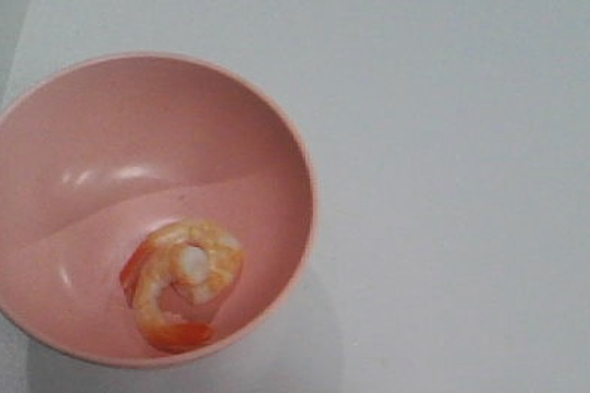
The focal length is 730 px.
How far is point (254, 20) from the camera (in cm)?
39.4
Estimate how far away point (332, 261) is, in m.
0.342
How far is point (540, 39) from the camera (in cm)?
39.6
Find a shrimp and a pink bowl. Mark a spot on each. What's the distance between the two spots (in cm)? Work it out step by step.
Shrimp: at (192, 256), depth ~ 30.6 cm
Pink bowl: at (127, 145), depth ~ 33.1 cm
Difference in the image plane ~ 6.0 cm
Depth difference = 33.1 - 30.6 = 2.5 cm
Straight-line distance = sqrt(difference in the image plane**2 + depth difference**2) = sqrt(6.0**2 + 2.5**2) = 6.5 cm
